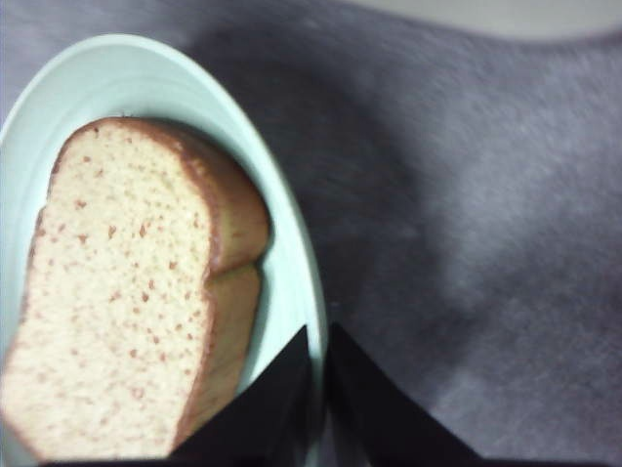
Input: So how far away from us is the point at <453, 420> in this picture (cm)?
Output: About 13 cm
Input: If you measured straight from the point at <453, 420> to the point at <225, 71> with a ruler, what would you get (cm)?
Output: About 16 cm
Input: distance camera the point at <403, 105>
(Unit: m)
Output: About 0.15 m
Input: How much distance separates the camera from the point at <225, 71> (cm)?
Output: About 18 cm
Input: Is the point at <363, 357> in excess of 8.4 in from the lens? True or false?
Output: False
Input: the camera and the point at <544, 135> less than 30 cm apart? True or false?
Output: True
